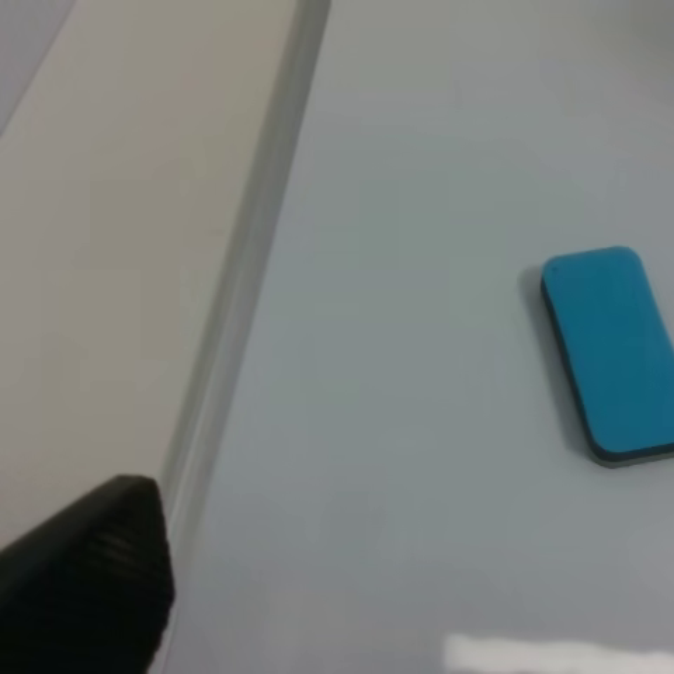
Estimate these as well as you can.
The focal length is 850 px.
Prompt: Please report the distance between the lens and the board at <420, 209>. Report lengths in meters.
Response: 0.461 meters.

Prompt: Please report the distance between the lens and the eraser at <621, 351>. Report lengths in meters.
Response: 0.396 meters.

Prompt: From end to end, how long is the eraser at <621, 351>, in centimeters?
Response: 10.8 centimeters.

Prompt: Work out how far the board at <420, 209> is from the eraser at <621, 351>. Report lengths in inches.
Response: 5.4 inches.

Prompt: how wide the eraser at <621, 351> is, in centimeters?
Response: 5.0 centimeters.

